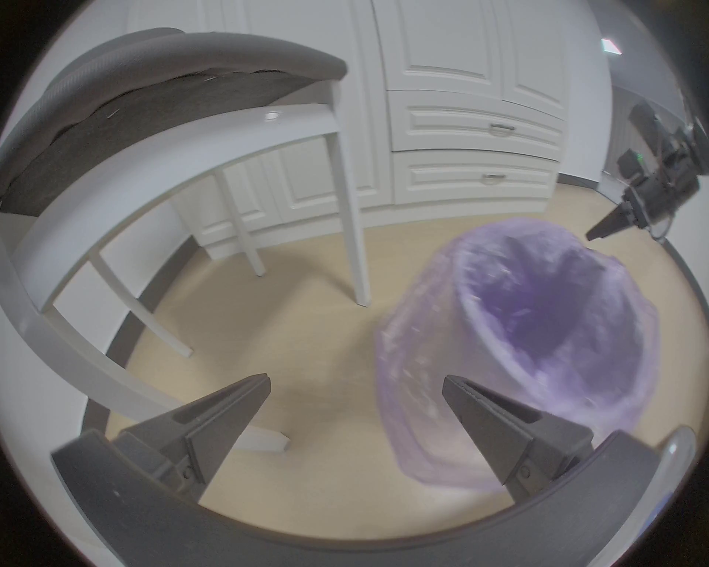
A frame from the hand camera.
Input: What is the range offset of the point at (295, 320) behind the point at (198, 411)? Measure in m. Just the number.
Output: 0.394
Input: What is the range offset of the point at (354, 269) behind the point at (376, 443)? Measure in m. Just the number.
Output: 0.127
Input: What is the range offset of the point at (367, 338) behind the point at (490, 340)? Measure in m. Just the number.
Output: 0.279
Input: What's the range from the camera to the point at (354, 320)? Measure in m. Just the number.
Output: 0.421
